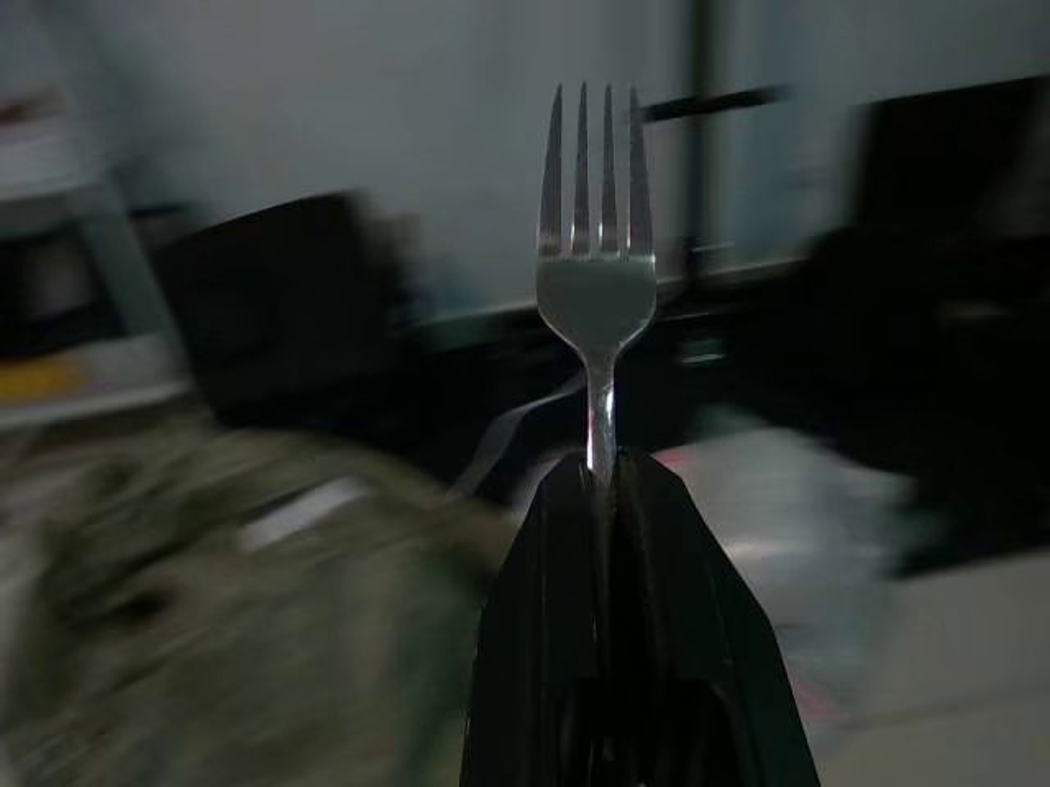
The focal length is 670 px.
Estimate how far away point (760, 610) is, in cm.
7.5
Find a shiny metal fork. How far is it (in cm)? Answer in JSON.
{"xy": [596, 295], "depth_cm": 11.9}
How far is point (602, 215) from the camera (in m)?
0.131
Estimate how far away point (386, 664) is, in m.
0.532
